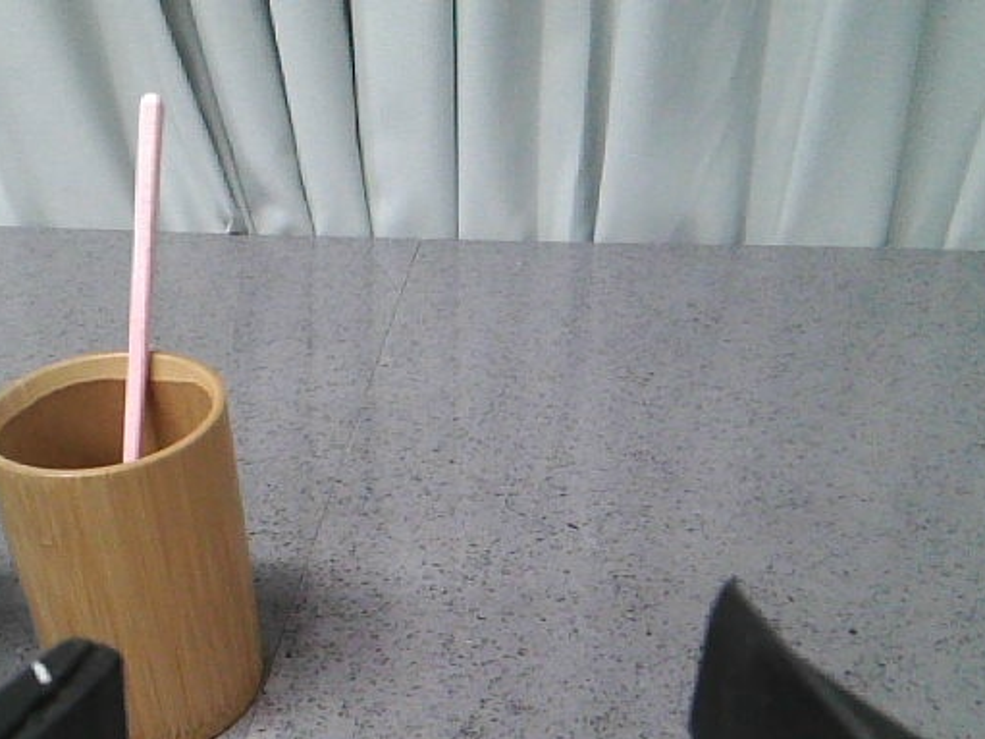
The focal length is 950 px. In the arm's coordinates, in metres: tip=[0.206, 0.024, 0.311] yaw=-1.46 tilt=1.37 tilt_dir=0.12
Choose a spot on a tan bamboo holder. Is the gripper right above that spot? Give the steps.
Tan bamboo holder: at (132, 560)
Where the gripper would land: below the picture
Gap right in the picture: about -0.093 m
Gap up in the picture: about 0.158 m
Picture right, in the arm's axes = (cos(yaw), sin(yaw)) = (cos(-1.46), sin(-1.46)) = (0.111, -0.994)
Picture up, in the arm's axes = (-sin(yaw), cos(yaw)) = (0.994, 0.111)
Move = gap right * picture right + gap up * picture up = -0.093 * (0.111, -0.994) + 0.158 * (0.994, 0.111) = (0.147, 0.110) m
New position = tip + move = (0.206, 0.024) + (0.147, 0.110) = (0.353, 0.134) m
Length of the move = sqrt(0.147^2 + 0.110^2) = 0.184 m
Lined up (within 0.02 m)? 0.184 >= 0.02, so no
